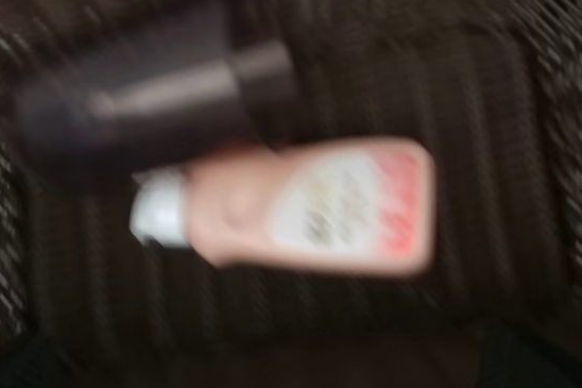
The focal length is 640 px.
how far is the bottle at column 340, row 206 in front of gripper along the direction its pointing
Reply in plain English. The gripper's remaining advance to be level with the bottle at column 340, row 206 is 0.113 m.
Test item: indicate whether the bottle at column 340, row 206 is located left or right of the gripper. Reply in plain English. In the photo, the bottle at column 340, row 206 is found to the right of the gripper.
